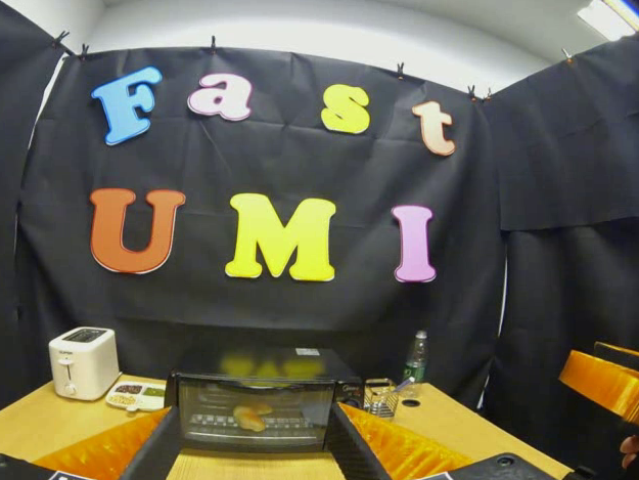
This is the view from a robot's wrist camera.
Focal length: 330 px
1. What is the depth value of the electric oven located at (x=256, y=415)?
17.6 inches
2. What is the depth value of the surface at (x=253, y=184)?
40.3 inches
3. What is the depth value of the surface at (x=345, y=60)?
46.8 inches
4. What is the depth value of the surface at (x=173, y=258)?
35.6 inches
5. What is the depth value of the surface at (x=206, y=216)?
37.9 inches
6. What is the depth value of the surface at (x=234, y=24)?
45.6 inches
